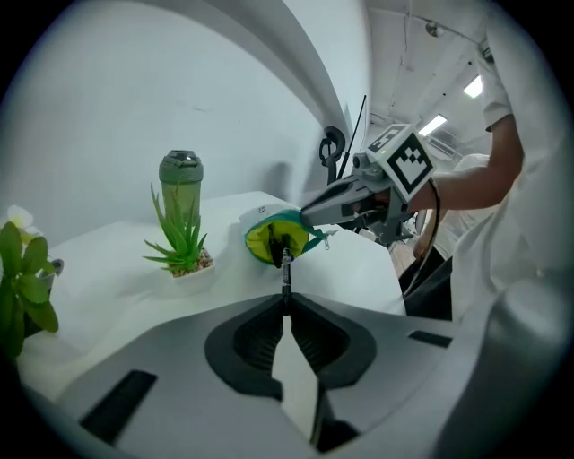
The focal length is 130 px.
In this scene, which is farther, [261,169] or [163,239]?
[261,169]

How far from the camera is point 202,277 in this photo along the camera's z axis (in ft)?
0.442

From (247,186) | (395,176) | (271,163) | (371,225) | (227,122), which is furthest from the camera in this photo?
(271,163)

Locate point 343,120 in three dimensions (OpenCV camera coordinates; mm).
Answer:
(539, -1040, 1050)

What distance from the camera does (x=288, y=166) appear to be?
2.906 ft

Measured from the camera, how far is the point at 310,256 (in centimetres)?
27.7

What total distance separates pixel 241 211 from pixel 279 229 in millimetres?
221

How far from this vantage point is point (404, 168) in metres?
0.114

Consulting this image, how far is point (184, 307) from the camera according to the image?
0.405 feet

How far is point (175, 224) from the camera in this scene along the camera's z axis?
10.1 centimetres

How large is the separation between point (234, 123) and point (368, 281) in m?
0.659

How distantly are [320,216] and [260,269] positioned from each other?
127 mm

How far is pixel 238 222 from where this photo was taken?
32.8 centimetres

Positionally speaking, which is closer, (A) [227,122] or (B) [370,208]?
(B) [370,208]

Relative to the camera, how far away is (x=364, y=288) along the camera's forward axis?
0.746ft

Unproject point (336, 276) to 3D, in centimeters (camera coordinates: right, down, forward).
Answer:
(9.4, 9.2, 24.1)

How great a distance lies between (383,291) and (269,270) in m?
0.233
